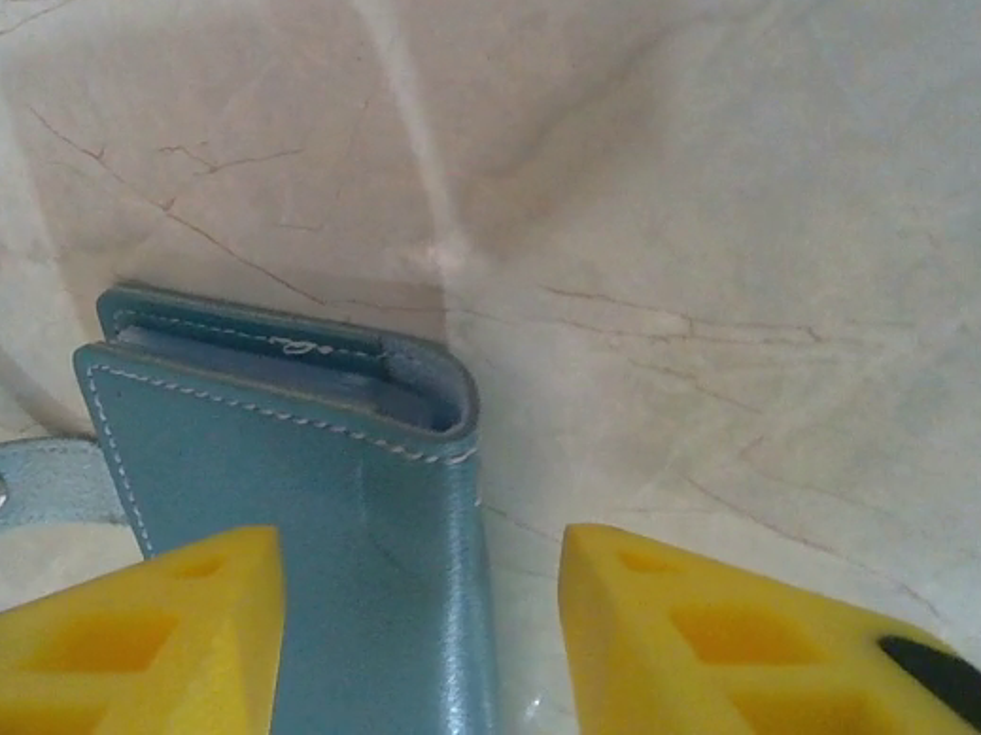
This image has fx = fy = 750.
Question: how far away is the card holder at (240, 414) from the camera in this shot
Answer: 104 millimetres.

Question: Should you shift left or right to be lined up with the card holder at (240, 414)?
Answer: Left.

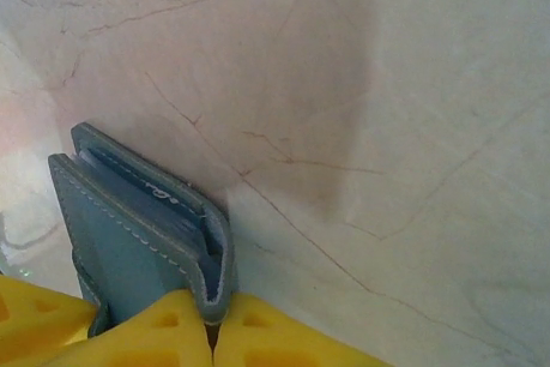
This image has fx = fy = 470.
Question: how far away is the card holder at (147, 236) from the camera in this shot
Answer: 96 millimetres.

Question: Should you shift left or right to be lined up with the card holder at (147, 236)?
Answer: Left.

